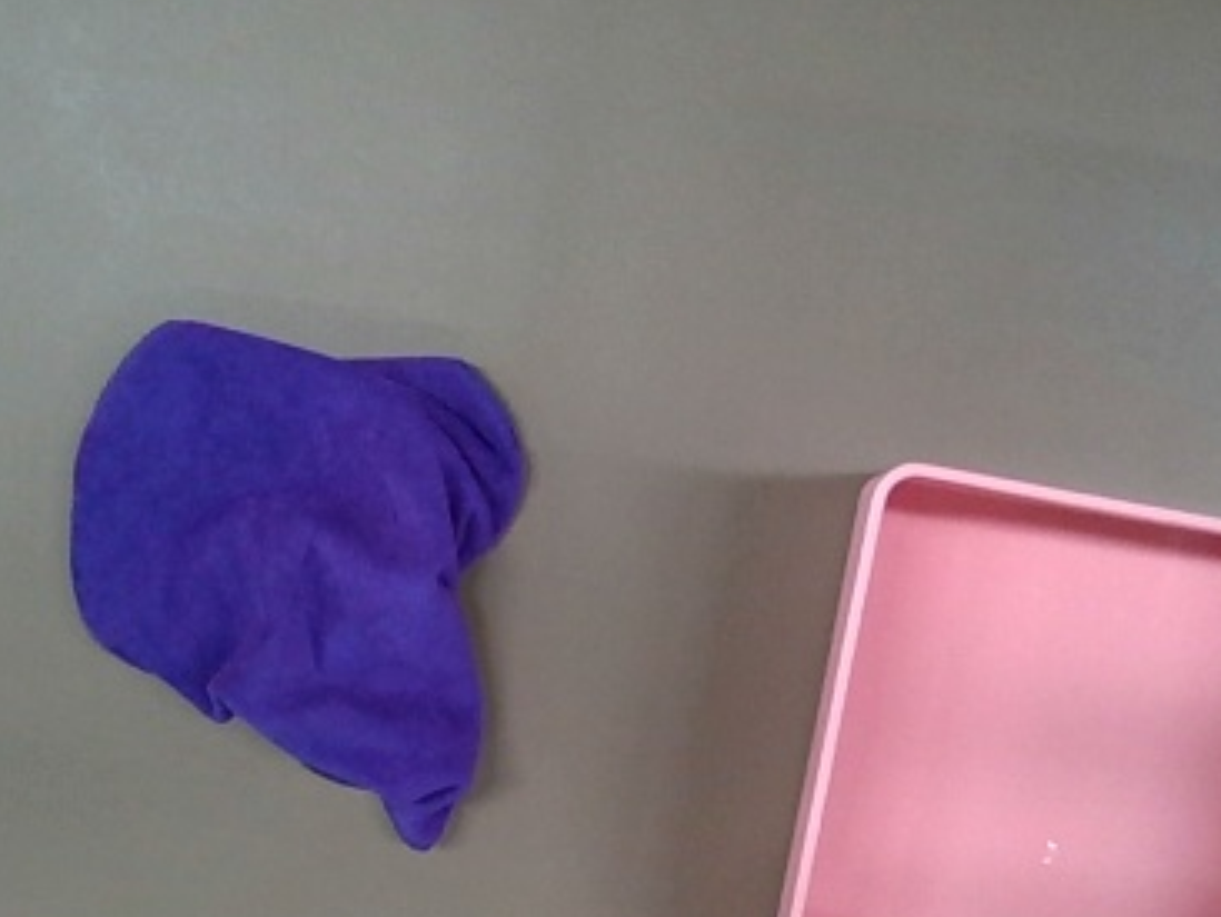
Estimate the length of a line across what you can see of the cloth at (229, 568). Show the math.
Actual size ≈ 17.0 cm
Endpoints: (72, 541), (457, 608)
Size in the image = √((457 − 72)² + (608 − 541)²) = 391 px
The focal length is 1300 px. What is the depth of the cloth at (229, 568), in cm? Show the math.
Depth = focal length × actual size / size in the image = 1300 × 17.0 / 391 = 56.5 cm
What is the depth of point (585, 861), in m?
0.57
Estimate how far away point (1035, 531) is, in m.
0.54
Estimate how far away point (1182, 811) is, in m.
0.56
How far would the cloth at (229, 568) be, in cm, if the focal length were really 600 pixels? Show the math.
Depth = focal length × actual size / size in the image = 600 × 17.0 / 391 = 26.1 cm
